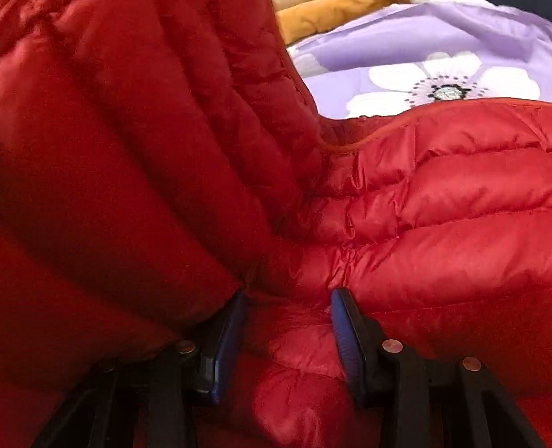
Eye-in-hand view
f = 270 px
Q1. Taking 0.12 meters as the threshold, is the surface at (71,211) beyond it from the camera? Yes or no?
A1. no

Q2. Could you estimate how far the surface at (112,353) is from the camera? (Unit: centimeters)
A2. I'd estimate 7.0 centimeters.

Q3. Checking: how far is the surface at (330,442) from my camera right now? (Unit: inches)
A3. Looks like 2.5 inches.

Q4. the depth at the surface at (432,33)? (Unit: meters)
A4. Close to 0.252 meters.

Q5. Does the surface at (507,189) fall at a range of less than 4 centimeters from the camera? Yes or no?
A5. no

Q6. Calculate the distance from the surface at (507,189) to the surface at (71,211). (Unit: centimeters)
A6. It's about 15.7 centimeters.

